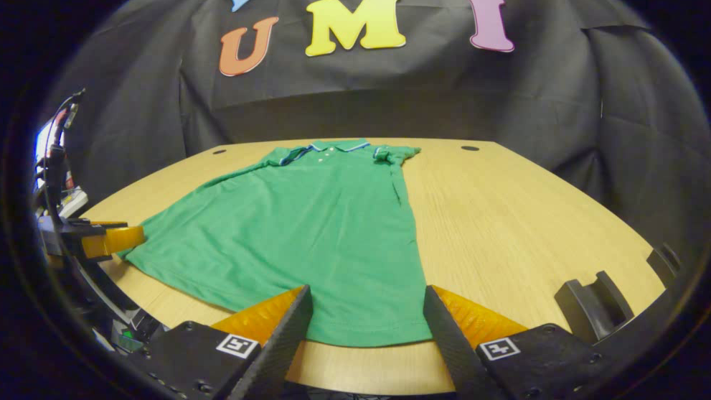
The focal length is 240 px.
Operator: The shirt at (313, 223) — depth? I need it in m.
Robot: 0.27 meters
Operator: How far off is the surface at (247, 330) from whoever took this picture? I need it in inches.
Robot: 3 inches
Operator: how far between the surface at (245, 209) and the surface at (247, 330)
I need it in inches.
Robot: 10 inches
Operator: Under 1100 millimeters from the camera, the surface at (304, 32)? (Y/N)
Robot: Y
